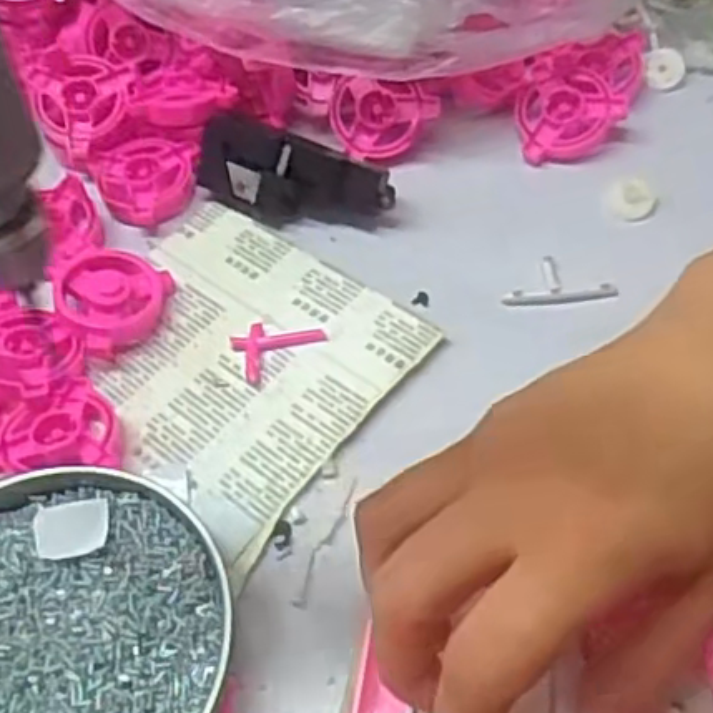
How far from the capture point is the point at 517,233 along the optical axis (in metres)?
0.458

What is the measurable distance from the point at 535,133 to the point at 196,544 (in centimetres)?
26.9

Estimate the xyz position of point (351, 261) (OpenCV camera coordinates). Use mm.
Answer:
(-2, -45, 455)

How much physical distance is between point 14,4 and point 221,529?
13.11 inches

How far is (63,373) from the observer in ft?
1.380

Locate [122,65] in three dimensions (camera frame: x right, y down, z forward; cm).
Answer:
(-12.2, -15.2, 50.2)

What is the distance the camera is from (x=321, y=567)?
0.372m

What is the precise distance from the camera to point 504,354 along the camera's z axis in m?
0.421

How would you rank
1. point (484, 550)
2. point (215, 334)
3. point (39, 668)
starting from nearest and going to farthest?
point (484, 550), point (39, 668), point (215, 334)

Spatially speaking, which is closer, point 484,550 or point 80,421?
point 484,550

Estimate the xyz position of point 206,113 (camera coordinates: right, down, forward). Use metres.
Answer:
(-0.076, -0.123, 0.488)

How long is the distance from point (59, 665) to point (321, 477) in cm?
11.9

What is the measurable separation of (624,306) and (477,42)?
14.3 cm

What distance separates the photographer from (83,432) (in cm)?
40.0

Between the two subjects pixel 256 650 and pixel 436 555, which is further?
pixel 256 650

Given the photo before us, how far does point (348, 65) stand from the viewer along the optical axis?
0.465m

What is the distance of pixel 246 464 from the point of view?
15.59 inches

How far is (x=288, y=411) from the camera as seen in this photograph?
408mm

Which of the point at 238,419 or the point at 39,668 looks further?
the point at 238,419

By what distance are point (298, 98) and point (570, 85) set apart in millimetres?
142

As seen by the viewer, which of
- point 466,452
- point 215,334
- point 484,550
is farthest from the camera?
point 215,334

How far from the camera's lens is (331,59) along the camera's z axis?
0.462 m

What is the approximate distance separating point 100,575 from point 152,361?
0.362 ft
